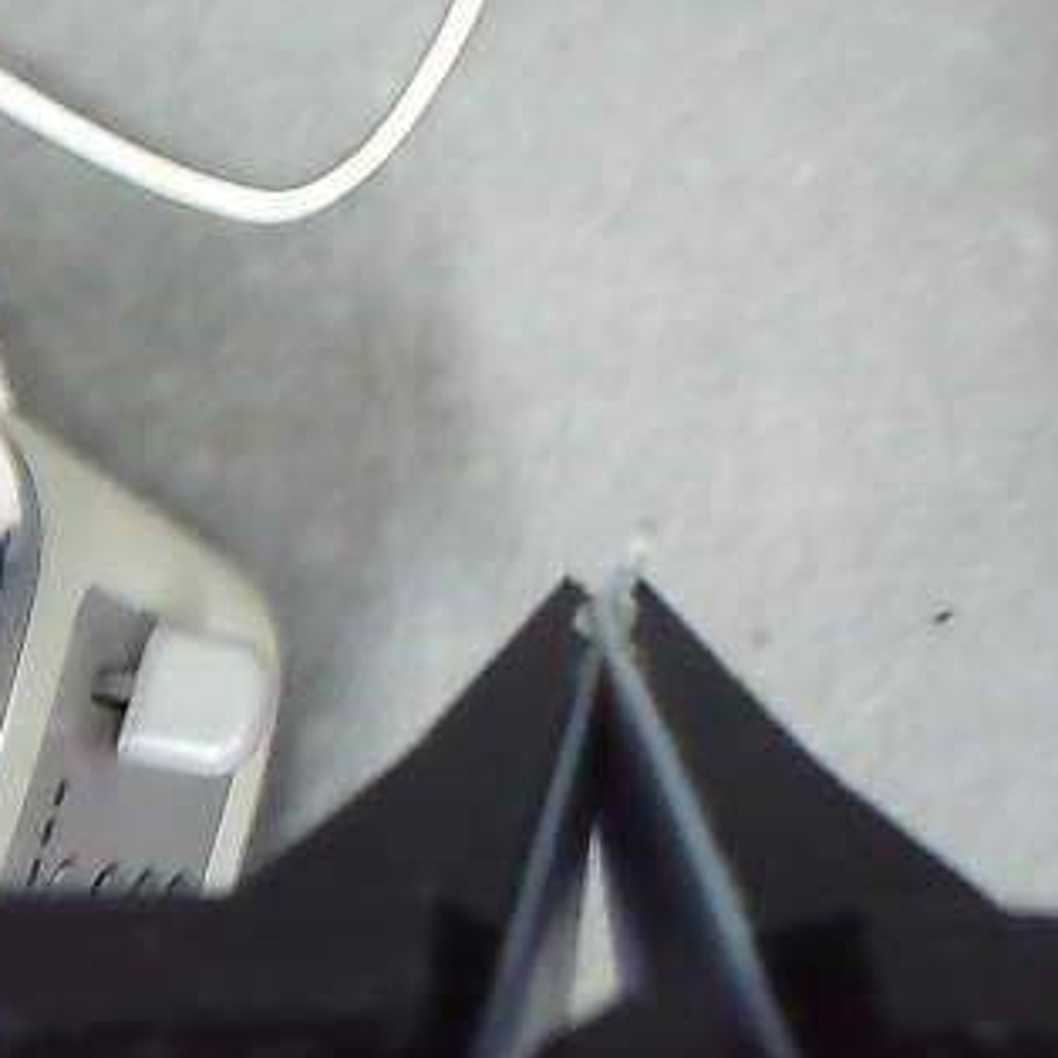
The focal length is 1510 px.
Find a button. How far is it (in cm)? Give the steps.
Position in the image: (203, 689)
Edges: (182, 772), (216, 638)
Size in the image = sqrt((216 - 182)^2 + (772 - 638)^2) = 138 px
Actual size ≈ 2.7 cm
Distance = focal length * actual size / size in the image = 1510 * 2.7 / 138 = 29.5 cm
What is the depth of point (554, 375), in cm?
47.5
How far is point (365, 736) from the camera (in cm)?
43.7
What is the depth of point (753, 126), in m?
0.504
